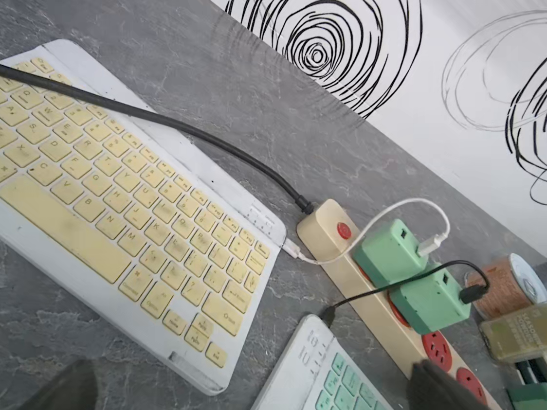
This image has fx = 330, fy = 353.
**Question:** Moving the yellow keyboard at <174, 256> toward the bottle: up or down, as seen in the picture?
**Answer:** Down

**Question:** To narrow the gripper's gap from the yellow keyboard at <174, 256>, is a move to the left or to the right needed?
**Answer:** Left

**Question:** Take the green charger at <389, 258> as the reference point: in the frame, is the bottle up or down from it?
**Answer:** Down

**Question:** Versus the cream power strip, is the bottle further right or further left in the image?
**Answer:** Right

**Question:** Which sideways direction is toward the green charger for the gripper, left or right?
**Answer:** Right

**Question:** When the cream power strip is moved to the bottle, is the motion up or down in the image?
**Answer:** Down

